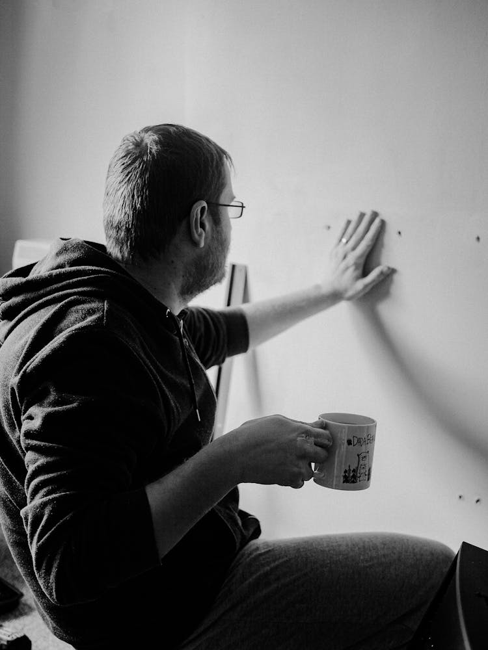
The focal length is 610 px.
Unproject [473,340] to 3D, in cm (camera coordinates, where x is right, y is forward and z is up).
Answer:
(44, 117, -3)

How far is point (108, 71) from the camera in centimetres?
200

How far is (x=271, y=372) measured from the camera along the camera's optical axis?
5.26ft

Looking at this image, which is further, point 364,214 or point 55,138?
point 55,138

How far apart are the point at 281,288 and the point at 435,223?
0.46 meters

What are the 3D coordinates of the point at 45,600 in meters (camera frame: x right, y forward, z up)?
(-0.30, 0.93, -0.42)

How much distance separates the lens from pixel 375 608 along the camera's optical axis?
1.06 meters

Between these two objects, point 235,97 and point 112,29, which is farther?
point 112,29

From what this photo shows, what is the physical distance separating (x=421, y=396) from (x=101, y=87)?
149 cm

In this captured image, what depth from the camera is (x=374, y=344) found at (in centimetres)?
135

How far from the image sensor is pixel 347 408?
56.0 inches

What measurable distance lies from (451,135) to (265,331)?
602 millimetres

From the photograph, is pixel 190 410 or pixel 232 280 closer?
pixel 190 410

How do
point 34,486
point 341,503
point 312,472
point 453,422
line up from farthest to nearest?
point 341,503 > point 453,422 > point 312,472 > point 34,486

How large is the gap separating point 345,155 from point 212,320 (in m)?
0.48

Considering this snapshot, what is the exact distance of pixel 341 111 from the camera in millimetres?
1335

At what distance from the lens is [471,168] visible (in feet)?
3.72

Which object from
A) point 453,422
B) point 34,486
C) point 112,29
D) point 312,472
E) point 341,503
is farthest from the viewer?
point 112,29

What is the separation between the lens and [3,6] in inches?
94.7

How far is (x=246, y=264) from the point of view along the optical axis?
1632 millimetres

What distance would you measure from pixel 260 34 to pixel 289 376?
85 cm

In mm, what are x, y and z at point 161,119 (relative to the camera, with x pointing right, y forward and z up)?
(-245, 1811, 612)

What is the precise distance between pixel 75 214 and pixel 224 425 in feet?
3.31
